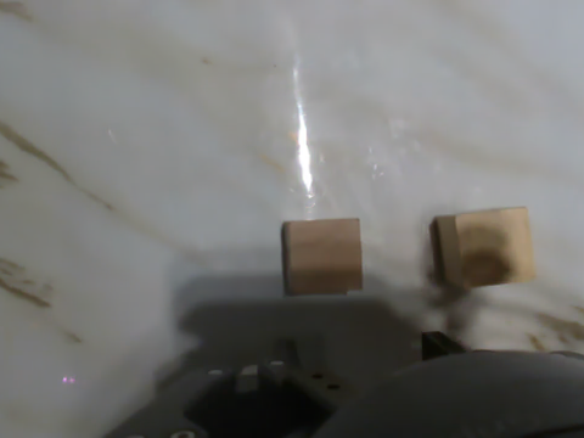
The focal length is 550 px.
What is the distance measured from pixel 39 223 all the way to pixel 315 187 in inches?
5.04

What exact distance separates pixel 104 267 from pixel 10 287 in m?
0.044

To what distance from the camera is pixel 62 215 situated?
0.249m

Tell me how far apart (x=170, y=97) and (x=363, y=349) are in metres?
0.146

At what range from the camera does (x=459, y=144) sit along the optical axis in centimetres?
25.7

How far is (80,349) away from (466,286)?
172 millimetres

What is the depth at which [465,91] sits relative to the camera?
0.846ft

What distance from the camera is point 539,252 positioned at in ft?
0.849

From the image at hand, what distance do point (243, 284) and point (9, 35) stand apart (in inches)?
6.19

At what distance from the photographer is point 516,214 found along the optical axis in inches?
8.96

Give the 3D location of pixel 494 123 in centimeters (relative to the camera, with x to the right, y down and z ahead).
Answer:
(9.3, -4.4, 25.8)

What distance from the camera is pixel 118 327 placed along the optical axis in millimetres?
249

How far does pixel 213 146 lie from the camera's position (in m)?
0.252

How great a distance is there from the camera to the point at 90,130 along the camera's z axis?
0.250 metres

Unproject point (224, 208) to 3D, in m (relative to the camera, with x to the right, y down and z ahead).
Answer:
(-0.031, -0.005, 0.252)

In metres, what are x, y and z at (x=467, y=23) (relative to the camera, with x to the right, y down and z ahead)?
(0.080, -0.089, 0.258)

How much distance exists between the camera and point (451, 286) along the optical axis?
25.7 centimetres

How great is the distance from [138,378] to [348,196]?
12.8 centimetres
